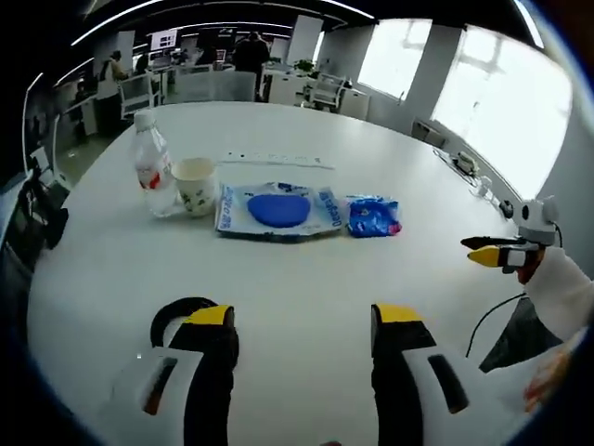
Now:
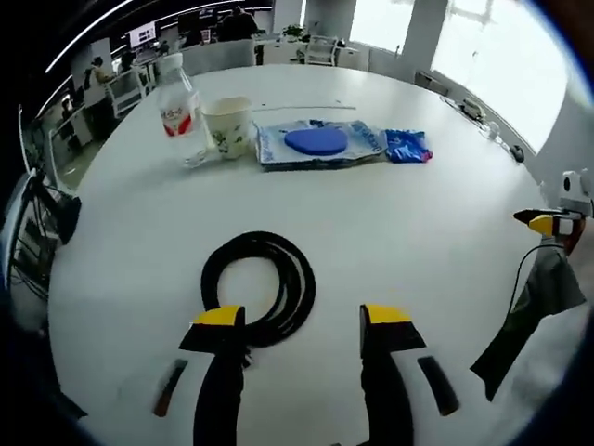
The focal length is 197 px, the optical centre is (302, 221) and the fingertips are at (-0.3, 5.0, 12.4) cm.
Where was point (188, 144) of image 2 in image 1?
[157, 198]
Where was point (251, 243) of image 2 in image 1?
[196, 306]
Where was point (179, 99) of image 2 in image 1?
[150, 157]
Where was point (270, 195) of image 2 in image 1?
[220, 264]
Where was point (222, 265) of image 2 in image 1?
[169, 318]
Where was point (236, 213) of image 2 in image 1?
[188, 275]
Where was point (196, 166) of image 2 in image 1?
[164, 217]
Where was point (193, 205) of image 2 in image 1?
[155, 258]
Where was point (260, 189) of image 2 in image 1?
[214, 255]
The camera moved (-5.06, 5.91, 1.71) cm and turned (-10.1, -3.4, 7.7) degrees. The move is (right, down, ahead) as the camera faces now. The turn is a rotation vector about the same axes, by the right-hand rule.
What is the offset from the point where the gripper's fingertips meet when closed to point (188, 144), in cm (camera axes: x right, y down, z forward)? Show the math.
In image 1: (157, 198)
Lens distortion: too large to triangulate
Estimated depth ≈ 22.8 cm
Right of the camera ≈ -16.0 cm
Down from the camera ≈ -10.8 cm
From the fingertips = (right, down, depth) − fingertips = (-16.0, -10.8, 22.8) − (-0.3, 5.0, 12.4) = (-15.7, -15.8, 10.4) cm
Between the fingers? no
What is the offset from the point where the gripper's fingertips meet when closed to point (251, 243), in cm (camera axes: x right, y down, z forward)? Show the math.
In image 1: (196, 306)
Lens distortion: too large to triangulate
Estimated depth ≈ 19.1 cm
Right of the camera ≈ -5.1 cm
Down from the camera ≈ 2.3 cm
From the fingertips = (right, down, depth) − fingertips = (-5.1, 2.3, 19.1) − (-0.3, 5.0, 12.4) = (-4.8, -2.7, 6.7) cm
Between the fingers? no
